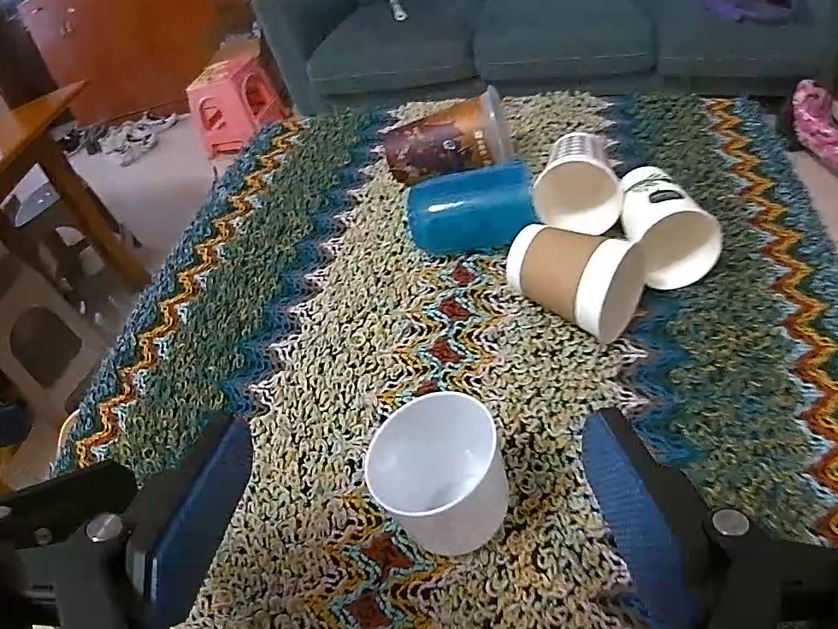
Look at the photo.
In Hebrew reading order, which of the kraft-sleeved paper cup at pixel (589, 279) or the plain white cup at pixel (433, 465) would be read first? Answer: the kraft-sleeved paper cup
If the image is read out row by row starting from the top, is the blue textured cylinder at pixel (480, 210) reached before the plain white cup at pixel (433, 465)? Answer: yes
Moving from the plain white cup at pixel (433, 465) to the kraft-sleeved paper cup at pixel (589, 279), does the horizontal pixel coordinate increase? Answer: yes
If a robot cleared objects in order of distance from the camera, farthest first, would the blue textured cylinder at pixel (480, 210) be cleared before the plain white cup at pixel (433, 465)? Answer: yes
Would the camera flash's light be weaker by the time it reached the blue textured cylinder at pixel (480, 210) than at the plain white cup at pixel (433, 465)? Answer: yes
